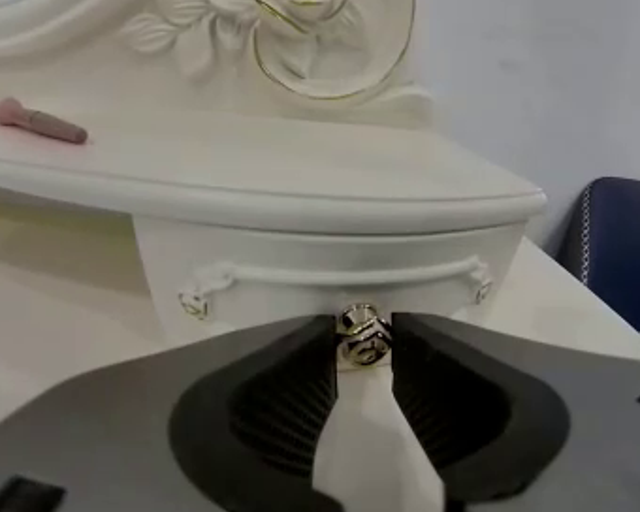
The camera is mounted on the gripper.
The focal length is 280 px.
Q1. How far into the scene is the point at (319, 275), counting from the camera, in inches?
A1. 4.5 inches

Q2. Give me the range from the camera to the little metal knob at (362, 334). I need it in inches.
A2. 4.9 inches

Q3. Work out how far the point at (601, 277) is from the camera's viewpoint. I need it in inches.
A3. 11.0 inches

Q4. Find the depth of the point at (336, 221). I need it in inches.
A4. 3.7 inches

